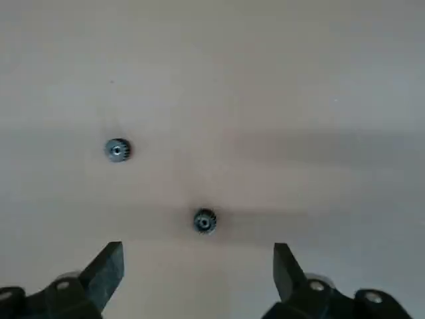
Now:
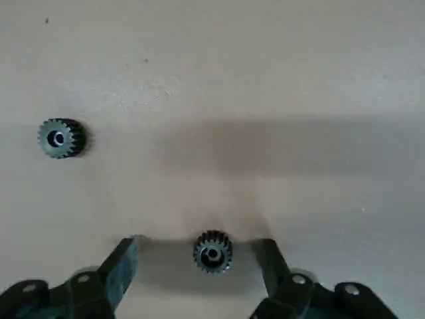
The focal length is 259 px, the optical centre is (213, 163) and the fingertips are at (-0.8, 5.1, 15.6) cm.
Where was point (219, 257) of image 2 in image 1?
[208, 225]
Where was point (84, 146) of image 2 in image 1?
[130, 155]
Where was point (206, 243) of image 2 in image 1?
[200, 216]
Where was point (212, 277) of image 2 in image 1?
[203, 237]
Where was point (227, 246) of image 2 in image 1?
[213, 218]
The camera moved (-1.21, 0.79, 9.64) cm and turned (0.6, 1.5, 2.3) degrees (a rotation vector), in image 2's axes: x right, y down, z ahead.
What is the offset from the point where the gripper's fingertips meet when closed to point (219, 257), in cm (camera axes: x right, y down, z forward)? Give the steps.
In image 1: (208, 225)
Lens distortion: small
With the camera's turn undone = (208, 225) rotated by (-0.6, -1.5, -2.3) degrees = (204, 228)
Disparity in y = 228 − 257 = -29 px
Pixels from centre = 228 − 163 = 65 px
Depth = (focal length × move down − pixels from centre × move ahead) ÷ disparity = (259 × 0.79 − 65 × 9.64) ÷ (-29) = (204.61 − 626.6) ÷ (-29) = -421.99 ÷ (-29) = 14.6 cm
Right of the camera = (x − centre x) × depth ÷ focal length = (219 − 213) × 14.6 ÷ 259 = 0.3 cm
Down from the camera = (y − centre y) × depth ÷ focal length = (257 − 163) × 14.6 ÷ 259 = 5.3 cm
From the fingertips = (right, down, depth) − fingertips = (0.3, 5.3, 14.6) − (-0.8, 5.1, 15.6) = (1.1, 0.2, -1.0) cm
Would the fingertips close on that exact spot? yes
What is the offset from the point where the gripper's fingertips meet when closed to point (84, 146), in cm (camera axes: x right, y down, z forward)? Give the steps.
In image 1: (130, 155)
Lens distortion: small
With the camera's turn undone = (130, 155) rotated by (-0.6, -1.5, -2.3) degrees = (122, 161)
Disparity in x = 122 − 84 = 38 px
Pixels from centre = 122 − 213 = -91 px
Depth = (focal length × move right − pixels from centre × move ahead) ÷ disparity = (259 × (-1.21) − (-91) × 9.64) ÷ 38 = (-313.39 − (-877.24)) ÷ 38 = 563.85 ÷ 38 = 14.8 cm
Right of the camera = (x − centre x) × depth ÷ focal length = (84 − 213) × 14.8 ÷ 259 = -7.4 cm
Down from the camera = (y − centre y) × depth ÷ focal length = (146 − 163) × 14.8 ÷ 259 = -1.0 cm
From the fingertips = (right, down, depth) − fingertips = (-7.4, -1.0, 14.8) − (-0.8, 5.1, 15.6) = (-6.6, -6.1, -0.8) cm
Would the fingertips close on that exact spot? no
